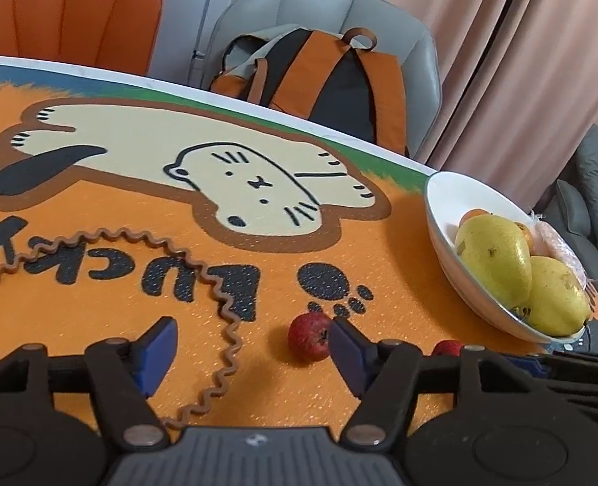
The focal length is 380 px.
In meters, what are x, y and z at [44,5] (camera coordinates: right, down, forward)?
(-0.558, -0.542, 0.585)

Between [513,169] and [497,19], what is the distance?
789 mm

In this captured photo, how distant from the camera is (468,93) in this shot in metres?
1.427

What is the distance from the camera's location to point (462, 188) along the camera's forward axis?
363 millimetres

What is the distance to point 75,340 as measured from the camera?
0.154m

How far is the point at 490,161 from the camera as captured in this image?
5.418 ft

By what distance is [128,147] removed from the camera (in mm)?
271

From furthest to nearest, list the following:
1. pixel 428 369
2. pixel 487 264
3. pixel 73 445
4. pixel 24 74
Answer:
1. pixel 24 74
2. pixel 487 264
3. pixel 428 369
4. pixel 73 445

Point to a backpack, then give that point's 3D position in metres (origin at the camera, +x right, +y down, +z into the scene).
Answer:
(335,82), at (0.070, -0.279, 0.624)

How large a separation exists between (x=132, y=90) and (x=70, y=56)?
1.914ft

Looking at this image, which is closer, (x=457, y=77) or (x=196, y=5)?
(x=196, y=5)

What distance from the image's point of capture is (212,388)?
0.165 m

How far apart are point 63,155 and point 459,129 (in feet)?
5.304

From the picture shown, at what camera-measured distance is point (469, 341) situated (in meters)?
0.256

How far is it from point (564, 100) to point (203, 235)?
1927 mm

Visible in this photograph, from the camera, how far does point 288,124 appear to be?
396mm

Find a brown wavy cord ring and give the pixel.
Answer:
(231, 336)

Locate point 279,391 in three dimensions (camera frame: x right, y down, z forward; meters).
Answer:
(-0.008, 0.074, 0.179)

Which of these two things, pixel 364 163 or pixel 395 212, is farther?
pixel 364 163
